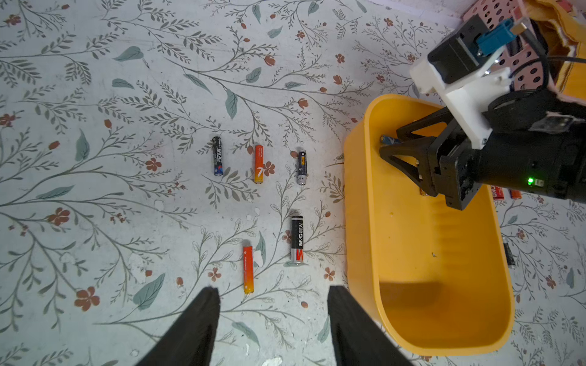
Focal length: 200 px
Question: Please check if the fingers are aligned to the black battery at x=298, y=219 within 1 inch.
Answer: No

Question: Approach-axis distance from fingertips to the black battery at x=298, y=219, please. Round it.
Answer: Approximately 5 inches.

Question: how far till the fingertips are even with the shallow yellow-orange plastic storage box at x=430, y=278
Round it.
Answer: It's 5 inches.

Question: In which lateral direction, left or right, does the shallow yellow-orange plastic storage box sit relative to the gripper?
Answer: Going by the photo, right.

